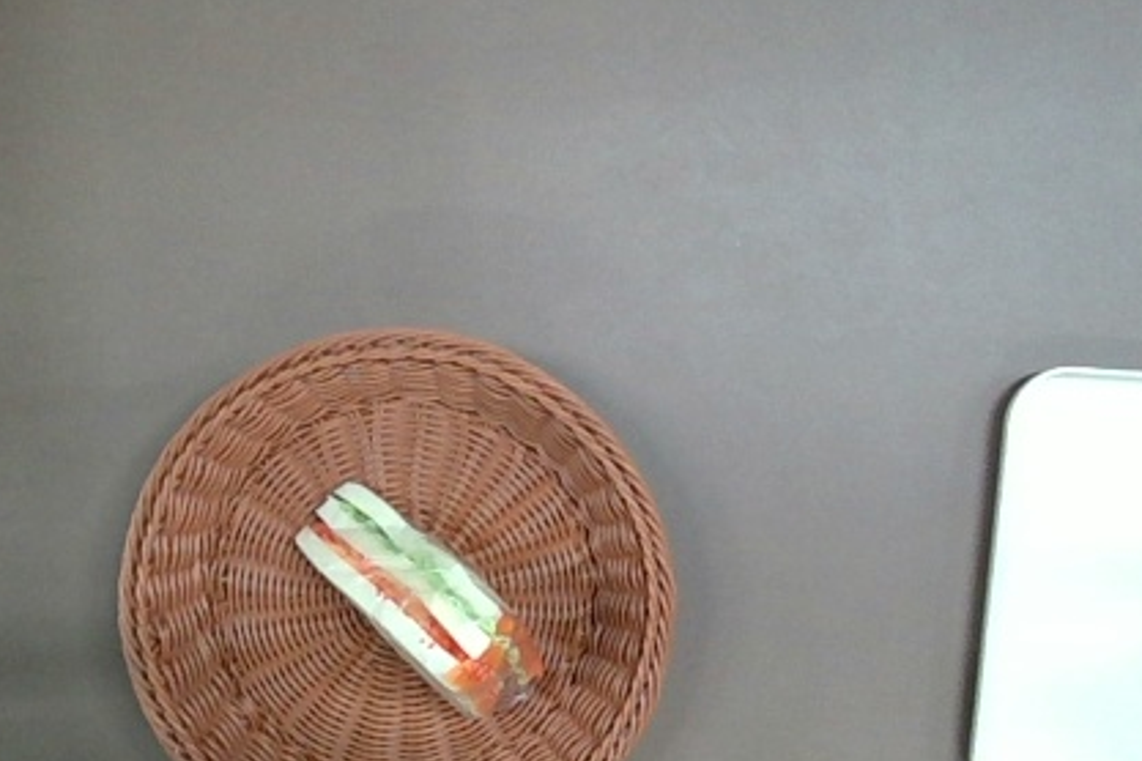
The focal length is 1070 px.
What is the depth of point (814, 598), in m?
0.625
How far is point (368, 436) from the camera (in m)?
0.597
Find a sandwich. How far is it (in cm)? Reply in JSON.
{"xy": [420, 603], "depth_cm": 51.3}
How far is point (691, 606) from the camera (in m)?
0.624
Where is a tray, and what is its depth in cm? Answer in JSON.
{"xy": [1113, 685], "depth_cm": 63.3}
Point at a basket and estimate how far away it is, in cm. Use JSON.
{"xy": [239, 715], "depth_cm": 60.1}
